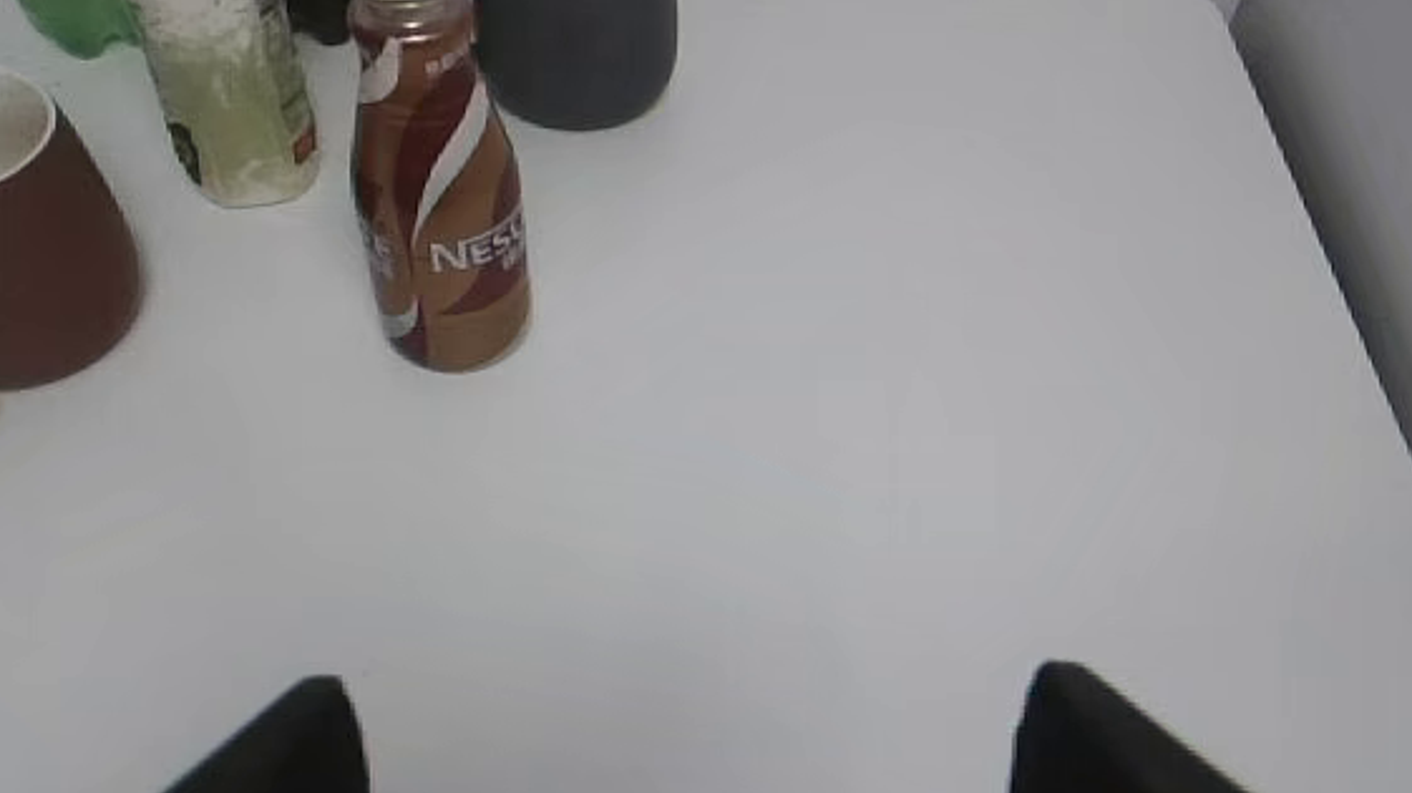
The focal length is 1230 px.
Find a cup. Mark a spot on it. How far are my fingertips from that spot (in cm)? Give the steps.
Where the fingertips would meet: pixel (698, 769), depth: about 12.1 cm
Cup: pixel (18, 265), depth: about 40.4 cm
Forward = object depth - fingertip depth = 40.4 - 12.1 = 28.3 cm
Right of the fingertips: about -22.3 cm
Down from the fingertips: about -10.5 cm
Total distance = sqrt(forward^2 + right^2 + down^2) = sqrt(28.3^2 + (-22.3)^2 + (-10.5)^2) = 37.5 cm
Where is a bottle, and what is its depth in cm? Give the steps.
Pixel: (434, 154)
Opposite edges: (354, 167), (512, 152)
Apparent size = sqrt((512 - 354)^2 + (167 - 152)^2) = 159 px
Physical size: about 5.0 cm
Depth = focal length * physical size / apparent size = 1230 * 5.0 / 159 = 38.7 cm
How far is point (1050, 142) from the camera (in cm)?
55.5
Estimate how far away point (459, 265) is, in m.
0.414
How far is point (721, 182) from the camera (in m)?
0.529
